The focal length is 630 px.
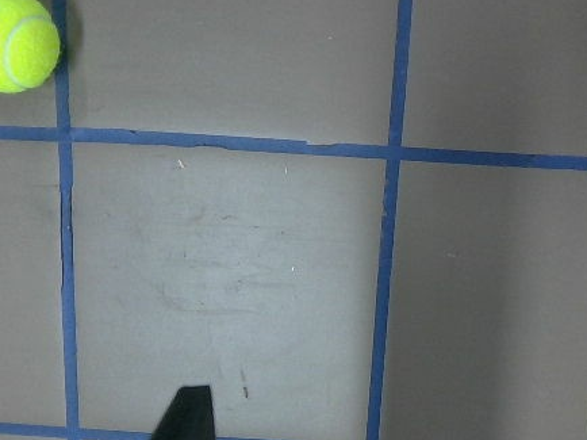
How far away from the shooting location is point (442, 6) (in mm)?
432

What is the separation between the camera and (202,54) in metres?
0.46

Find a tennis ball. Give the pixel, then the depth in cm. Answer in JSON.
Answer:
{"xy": [2, 38], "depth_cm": 40.8}

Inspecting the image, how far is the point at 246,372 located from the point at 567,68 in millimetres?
325

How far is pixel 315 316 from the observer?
1.571 feet

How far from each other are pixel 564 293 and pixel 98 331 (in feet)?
1.17

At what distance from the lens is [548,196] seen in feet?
1.46

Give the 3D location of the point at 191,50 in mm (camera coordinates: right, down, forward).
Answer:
(-70, -118, 456)

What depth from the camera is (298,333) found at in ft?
1.58

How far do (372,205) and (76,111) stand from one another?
222 millimetres

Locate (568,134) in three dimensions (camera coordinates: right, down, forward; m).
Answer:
(0.196, -0.061, 0.436)

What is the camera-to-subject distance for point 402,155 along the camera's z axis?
17.77 inches

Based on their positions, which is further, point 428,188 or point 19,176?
point 19,176

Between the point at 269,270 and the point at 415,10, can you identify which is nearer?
the point at 415,10

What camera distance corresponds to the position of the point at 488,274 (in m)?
0.46

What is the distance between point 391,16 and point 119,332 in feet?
1.01

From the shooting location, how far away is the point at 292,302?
18.85 inches
